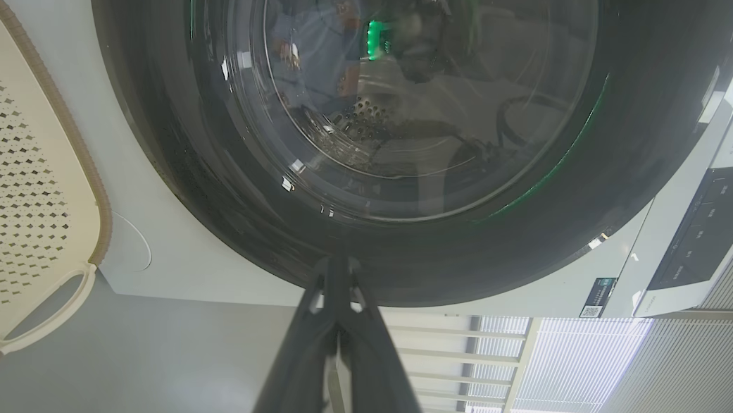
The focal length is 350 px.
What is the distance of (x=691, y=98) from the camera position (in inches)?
9.42

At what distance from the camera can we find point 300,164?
1.131ft

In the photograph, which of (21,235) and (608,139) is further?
(21,235)

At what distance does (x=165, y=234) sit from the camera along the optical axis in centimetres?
40.6

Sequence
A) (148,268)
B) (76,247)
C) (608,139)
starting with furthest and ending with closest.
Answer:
1. (148,268)
2. (76,247)
3. (608,139)

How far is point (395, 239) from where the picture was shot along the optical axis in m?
0.358

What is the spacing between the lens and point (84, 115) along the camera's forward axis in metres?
0.323

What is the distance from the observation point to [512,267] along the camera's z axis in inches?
13.40

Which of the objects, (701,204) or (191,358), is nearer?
(701,204)

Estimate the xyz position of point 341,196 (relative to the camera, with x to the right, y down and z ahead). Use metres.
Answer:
(-0.026, -0.010, 0.356)

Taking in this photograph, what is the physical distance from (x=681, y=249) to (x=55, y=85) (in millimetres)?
638

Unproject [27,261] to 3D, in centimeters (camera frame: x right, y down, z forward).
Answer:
(-36.3, 5.9, 33.7)

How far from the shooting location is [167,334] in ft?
2.023

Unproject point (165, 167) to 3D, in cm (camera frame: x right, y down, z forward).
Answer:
(-18.7, -3.6, 31.1)

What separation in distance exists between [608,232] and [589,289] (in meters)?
0.116

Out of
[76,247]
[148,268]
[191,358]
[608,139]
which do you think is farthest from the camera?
[191,358]

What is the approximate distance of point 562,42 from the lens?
263mm

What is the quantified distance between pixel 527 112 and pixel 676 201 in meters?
0.163

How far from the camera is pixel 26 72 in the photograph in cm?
27.9

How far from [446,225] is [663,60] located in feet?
0.670

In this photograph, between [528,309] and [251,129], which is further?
[528,309]

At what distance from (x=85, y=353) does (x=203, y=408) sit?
0.373 m

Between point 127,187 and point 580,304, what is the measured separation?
534mm
